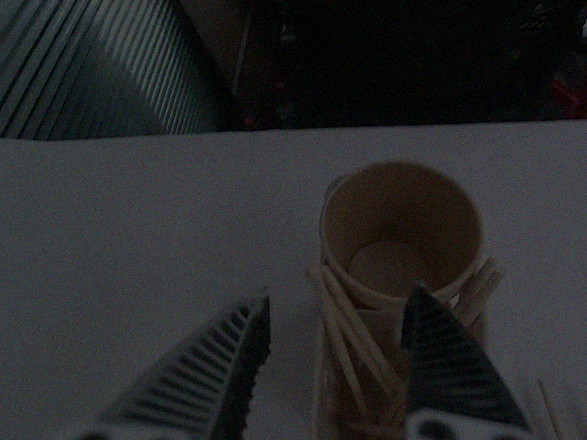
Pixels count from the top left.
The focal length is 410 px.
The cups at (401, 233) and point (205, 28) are ninety-five centimetres apart.
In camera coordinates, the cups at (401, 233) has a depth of twenty-seven centimetres.
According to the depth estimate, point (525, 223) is thirty-six centimetres from the camera.
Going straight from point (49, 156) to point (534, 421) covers fifty-six centimetres.
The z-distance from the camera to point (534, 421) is twenty-nine centimetres.
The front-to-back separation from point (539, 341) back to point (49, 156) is nineteen centimetres.
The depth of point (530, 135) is thirty-nine centimetres.
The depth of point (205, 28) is one hundred three centimetres.
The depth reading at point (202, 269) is forty centimetres.
